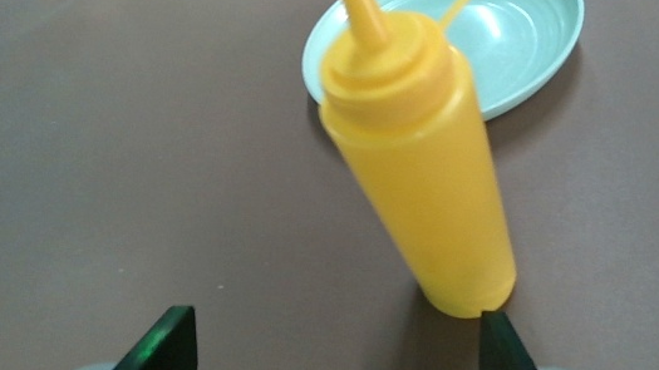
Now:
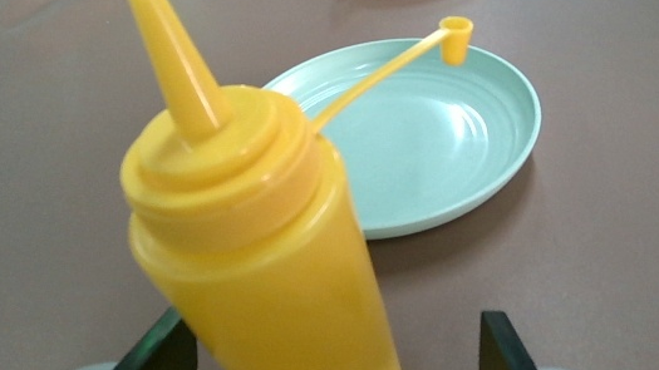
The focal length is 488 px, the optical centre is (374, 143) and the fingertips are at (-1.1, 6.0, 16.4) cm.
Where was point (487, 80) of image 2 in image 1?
out of view
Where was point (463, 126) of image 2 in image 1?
[512, 23]
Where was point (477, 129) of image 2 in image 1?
[525, 25]
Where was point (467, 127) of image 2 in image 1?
[516, 24]
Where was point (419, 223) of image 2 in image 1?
[490, 112]
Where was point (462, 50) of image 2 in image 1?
out of view
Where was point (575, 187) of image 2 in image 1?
[620, 62]
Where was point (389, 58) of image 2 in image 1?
out of view
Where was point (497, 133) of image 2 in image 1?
[544, 25]
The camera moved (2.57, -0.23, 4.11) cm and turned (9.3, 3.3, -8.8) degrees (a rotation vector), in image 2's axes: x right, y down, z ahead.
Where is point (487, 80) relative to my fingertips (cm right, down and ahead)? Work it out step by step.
Same point in image 1: out of view, so can't triangulate
Depth by eye ≈ 34.1 cm
Right of the camera = (x − centre x) × depth / focal length = (487 − 374) × 34.1 / 488 = 7.9 cm
Down from the camera = (y − centre y) × depth / focal length = (80 − 143) × 34.1 / 488 = -4.4 cm
From the fingertips = (right, down, depth) − fingertips = (7.9, -4.4, 34.1) − (-1.1, 6.0, 16.4) = (9.0, -10.4, 17.7) cm
Between the fingers? no
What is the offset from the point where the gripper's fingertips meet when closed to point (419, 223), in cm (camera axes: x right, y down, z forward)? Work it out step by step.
Same point in image 1: (490, 112)
Lens distortion: small
Without the rotation = (490, 112) rotated by (-9.3, -3.3, 8.8) degrees = (459, 207)
Shift in x = 459 − 419 = 40 px
Pixels from centre = 459 − 374 = 85 px
Depth = (focal length × move right − pixels from centre × move ahead) / shift = (488 × 2.57 − 85 × 4.11) / 40 = (1254.16 − 349.35) / 40 = 904.81 / 40 = 22.6 cm
Right of the camera = (x − centre x) × depth / focal length = (419 − 374) × 22.6 / 488 = 2.1 cm
Down from the camera = (y − centre y) × depth / focal length = (223 − 143) × 22.6 / 488 = 3.7 cm
From the fingertips = (right, down, depth) − fingertips = (2.1, 3.7, 22.6) − (-1.1, 6.0, 16.4) = (3.2, -2.3, 6.2) cm
Between the fingers? no
